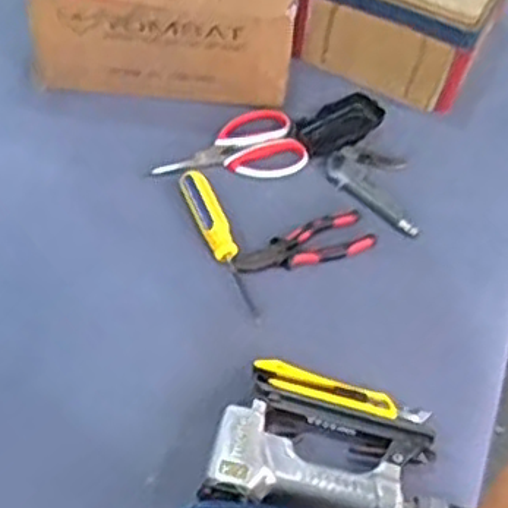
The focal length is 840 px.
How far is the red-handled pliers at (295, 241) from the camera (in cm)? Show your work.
Opposite edges: (235, 270), (373, 234)
Physical size parallel to the image plane ≈ 15.2 cm
Apparent size = √((373 − 235)² + (270 − 234)²) = 143 px
Depth = focal length × physical size / apparent size = 840 × 15.2 / 143 = 89.3 cm
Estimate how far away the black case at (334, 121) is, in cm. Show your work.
Opposite edges: (302, 144), (381, 105)
Physical size parallel to the image plane ≈ 10.3 cm
Apparent size = √((381 − 302)² + (144 − 105)²) = 88 px
Depth = focal length × physical size / apparent size = 840 × 10.3 / 88 = 98.3 cm
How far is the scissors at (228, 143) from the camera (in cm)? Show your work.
Opposite edges: (153, 167), (305, 164)
Physical size parallel to the image plane ≈ 17.2 cm
Apparent size = √((305 − 153)² + (167 − 164)²) = 152 px
Depth = focal length × physical size / apparent size = 840 × 17.2 / 152 = 95.1 cm
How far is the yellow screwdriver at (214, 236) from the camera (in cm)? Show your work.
Opposite edges: (186, 170), (259, 317)
Physical size parallel to the image plane ≈ 17.1 cm
Apparent size = √((259 − 186)² + (317 − 170)²) = 164 px
Depth = focal length × physical size / apparent size = 840 × 17.1 / 164 = 87.6 cm
